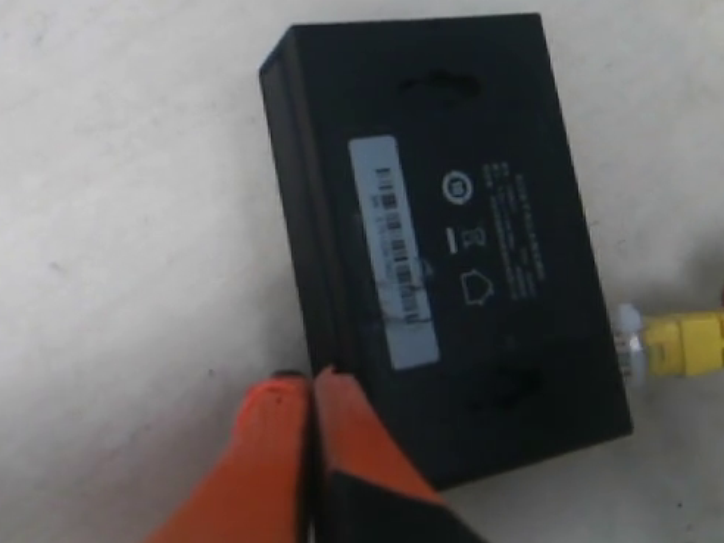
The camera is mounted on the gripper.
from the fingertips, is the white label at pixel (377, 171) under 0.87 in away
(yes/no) no
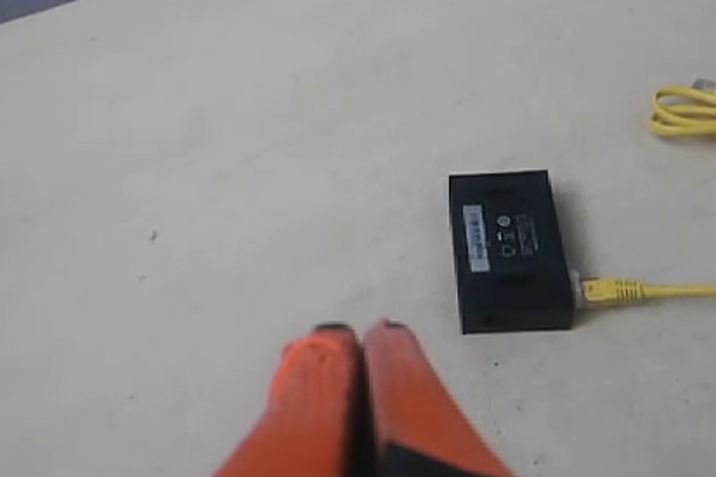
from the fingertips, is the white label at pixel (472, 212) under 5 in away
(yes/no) no
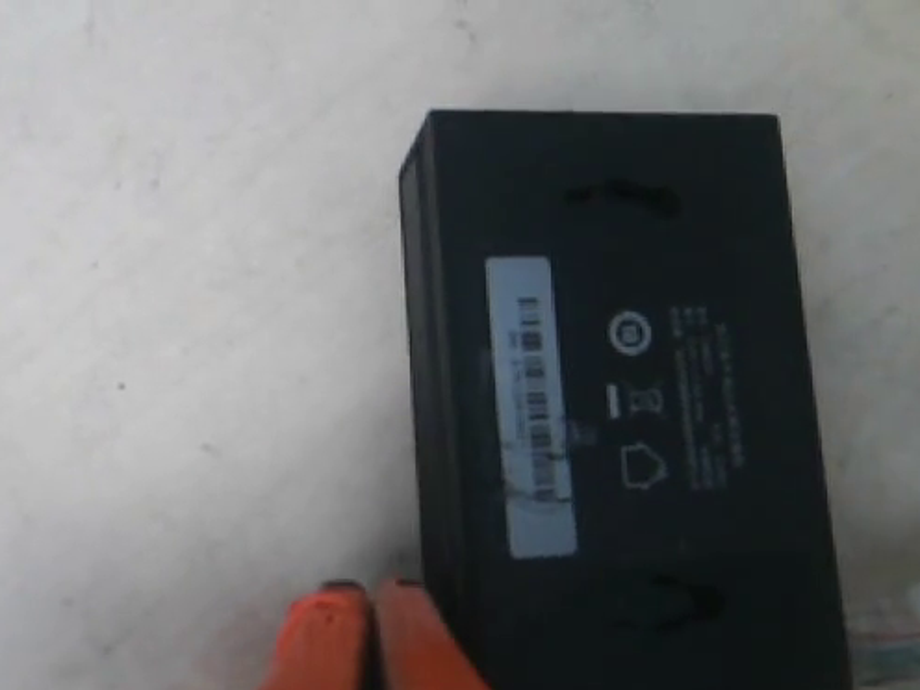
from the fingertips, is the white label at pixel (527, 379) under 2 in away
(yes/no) yes
